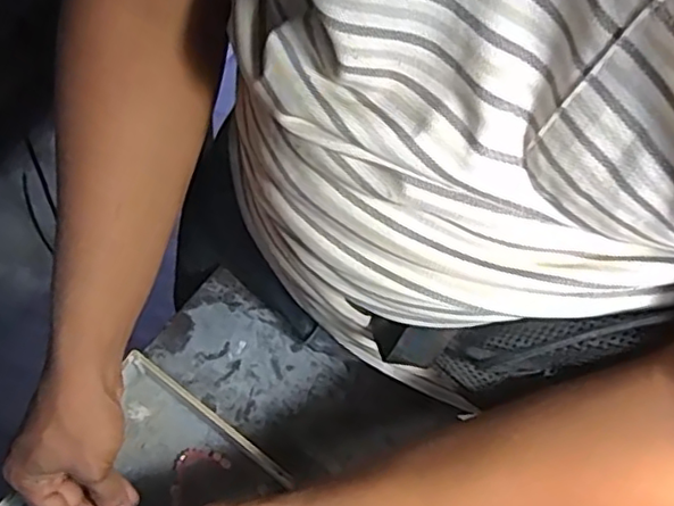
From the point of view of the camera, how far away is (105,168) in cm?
39.8

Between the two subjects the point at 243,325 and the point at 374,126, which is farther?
the point at 243,325

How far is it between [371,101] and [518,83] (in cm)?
6.5

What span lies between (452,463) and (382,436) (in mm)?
246

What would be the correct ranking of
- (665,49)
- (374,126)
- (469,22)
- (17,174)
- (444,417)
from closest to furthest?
1. (665,49)
2. (469,22)
3. (374,126)
4. (444,417)
5. (17,174)

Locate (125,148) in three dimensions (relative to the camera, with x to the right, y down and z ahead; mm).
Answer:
(-126, -61, 402)

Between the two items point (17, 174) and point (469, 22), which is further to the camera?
point (17, 174)

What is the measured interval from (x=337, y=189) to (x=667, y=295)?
0.555 ft

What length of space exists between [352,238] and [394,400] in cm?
31.1

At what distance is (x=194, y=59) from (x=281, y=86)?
114mm

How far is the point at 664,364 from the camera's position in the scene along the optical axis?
345 mm

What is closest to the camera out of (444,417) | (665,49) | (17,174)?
(665,49)

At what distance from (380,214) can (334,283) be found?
3.29 inches

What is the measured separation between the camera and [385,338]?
1.403 ft

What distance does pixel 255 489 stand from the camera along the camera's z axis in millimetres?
563

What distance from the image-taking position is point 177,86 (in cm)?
41.1

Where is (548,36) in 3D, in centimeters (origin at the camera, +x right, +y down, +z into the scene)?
(7.2, -7.4, 27.1)

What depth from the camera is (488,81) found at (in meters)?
0.280

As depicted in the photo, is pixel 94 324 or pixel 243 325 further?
pixel 243 325

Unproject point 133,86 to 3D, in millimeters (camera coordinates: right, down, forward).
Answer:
(-118, -93, 393)

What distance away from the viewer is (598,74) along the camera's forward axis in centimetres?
25.5

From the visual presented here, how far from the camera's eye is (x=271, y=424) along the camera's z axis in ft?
1.978

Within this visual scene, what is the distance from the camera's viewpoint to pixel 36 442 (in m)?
0.401
